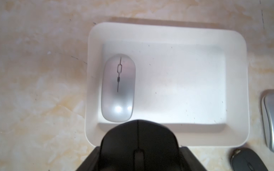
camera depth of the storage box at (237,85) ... 21.5 centimeters
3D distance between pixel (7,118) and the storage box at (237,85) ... 41.9 centimeters
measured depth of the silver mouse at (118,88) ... 20.3 centimeters
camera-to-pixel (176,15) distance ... 24.8 centimeters
